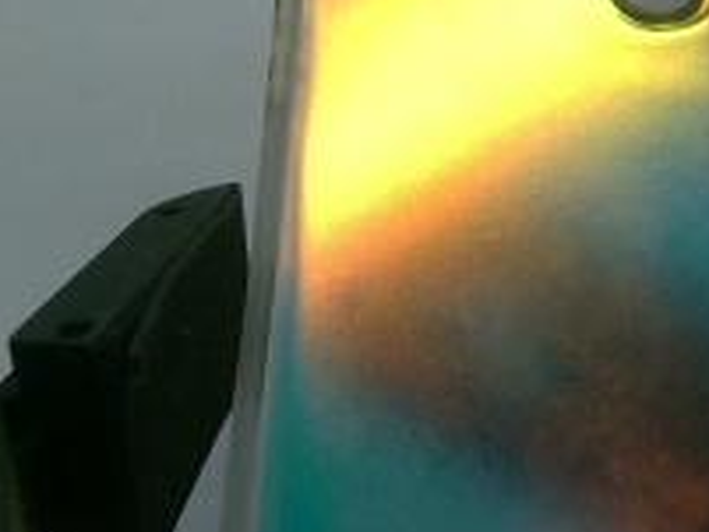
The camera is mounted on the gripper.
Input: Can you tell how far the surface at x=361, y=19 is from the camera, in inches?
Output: 4.0in.
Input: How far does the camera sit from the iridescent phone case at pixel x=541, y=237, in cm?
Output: 8.4cm.
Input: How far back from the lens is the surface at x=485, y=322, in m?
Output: 0.081m.
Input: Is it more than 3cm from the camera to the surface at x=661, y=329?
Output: Yes.
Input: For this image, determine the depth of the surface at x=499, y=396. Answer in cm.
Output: 7.8cm.
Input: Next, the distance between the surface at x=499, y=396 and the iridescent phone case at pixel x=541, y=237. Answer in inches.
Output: 0.7in.
